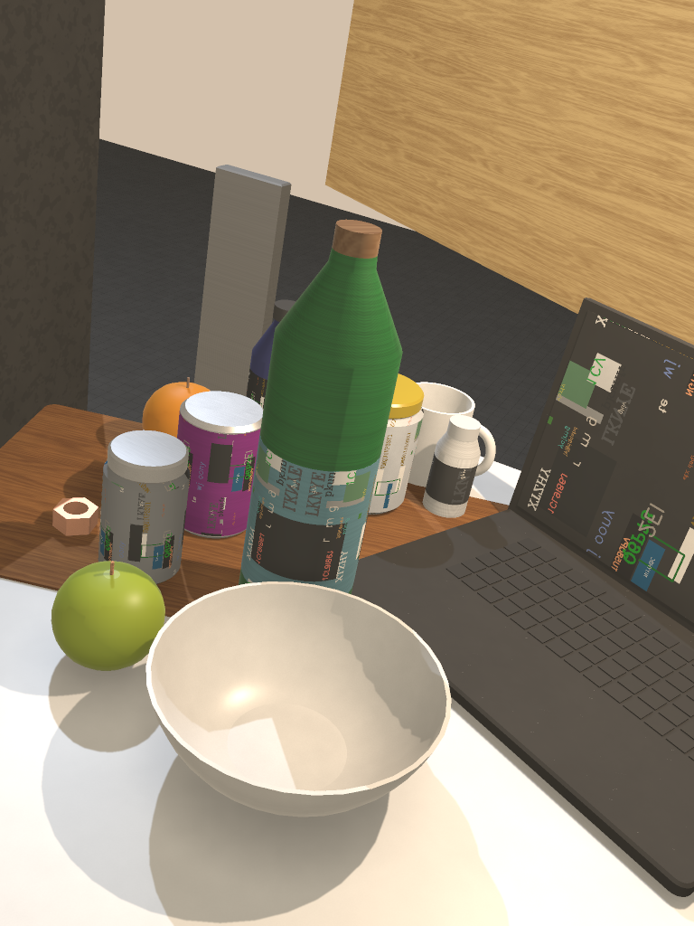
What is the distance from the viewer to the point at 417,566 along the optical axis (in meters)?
0.82

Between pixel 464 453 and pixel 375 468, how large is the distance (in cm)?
23.9

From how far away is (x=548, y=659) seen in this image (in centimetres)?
73.7

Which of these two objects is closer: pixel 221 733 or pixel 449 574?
pixel 221 733

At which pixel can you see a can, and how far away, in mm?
(220,460), 783 mm

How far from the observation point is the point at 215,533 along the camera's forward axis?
81.8cm

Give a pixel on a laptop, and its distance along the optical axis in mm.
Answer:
(582, 593), 824 mm

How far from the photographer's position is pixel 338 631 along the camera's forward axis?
2.229ft

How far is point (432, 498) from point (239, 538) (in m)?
0.20

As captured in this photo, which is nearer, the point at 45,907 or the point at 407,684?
the point at 45,907

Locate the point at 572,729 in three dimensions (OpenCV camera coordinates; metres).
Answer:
(0.160, 0.189, 0.672)

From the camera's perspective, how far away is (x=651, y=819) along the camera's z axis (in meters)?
0.61

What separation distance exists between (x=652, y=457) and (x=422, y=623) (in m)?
0.25

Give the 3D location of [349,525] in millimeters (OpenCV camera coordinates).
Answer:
(2, 45, 675)

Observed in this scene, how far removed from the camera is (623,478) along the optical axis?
2.740ft

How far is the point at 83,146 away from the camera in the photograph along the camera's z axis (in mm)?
1114

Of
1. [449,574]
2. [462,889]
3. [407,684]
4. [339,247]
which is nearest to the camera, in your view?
[462,889]

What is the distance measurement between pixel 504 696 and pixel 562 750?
0.189 feet

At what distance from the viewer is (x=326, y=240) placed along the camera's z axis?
4.95 m
